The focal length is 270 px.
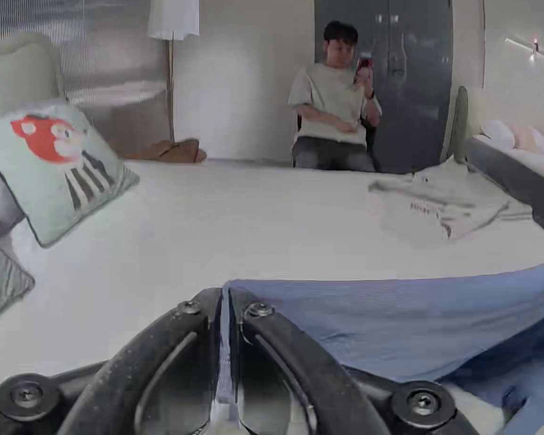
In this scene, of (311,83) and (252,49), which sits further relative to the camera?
(252,49)

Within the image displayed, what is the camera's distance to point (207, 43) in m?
1.963

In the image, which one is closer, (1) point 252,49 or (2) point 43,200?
(2) point 43,200

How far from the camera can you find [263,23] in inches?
74.67

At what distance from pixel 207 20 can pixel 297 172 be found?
75.66 inches

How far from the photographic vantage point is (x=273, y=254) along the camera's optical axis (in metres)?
0.545

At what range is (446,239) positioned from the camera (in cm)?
59.3

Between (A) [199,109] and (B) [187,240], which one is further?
(A) [199,109]

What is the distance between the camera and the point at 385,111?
2282 millimetres

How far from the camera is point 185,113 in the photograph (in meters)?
2.260

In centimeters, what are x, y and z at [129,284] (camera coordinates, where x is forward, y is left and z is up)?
(43.0, 25.0, -12.9)

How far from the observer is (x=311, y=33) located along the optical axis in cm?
194.3

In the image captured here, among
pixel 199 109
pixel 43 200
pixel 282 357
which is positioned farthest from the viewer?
pixel 199 109

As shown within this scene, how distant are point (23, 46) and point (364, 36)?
247.5 cm

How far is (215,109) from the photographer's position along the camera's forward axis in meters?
2.252

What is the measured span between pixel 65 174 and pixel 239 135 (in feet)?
6.436

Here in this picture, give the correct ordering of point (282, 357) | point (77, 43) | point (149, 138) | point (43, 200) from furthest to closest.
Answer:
point (149, 138)
point (77, 43)
point (43, 200)
point (282, 357)

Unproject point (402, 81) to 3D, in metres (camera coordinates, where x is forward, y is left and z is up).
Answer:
(2.130, -1.274, 1.213)

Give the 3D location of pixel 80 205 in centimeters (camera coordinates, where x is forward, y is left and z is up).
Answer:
(56.5, 48.4, 1.6)

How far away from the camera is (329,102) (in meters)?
1.346

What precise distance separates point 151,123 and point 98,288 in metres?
1.870

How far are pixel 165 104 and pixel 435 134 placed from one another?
105.49 inches

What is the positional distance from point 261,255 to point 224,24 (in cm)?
223.4
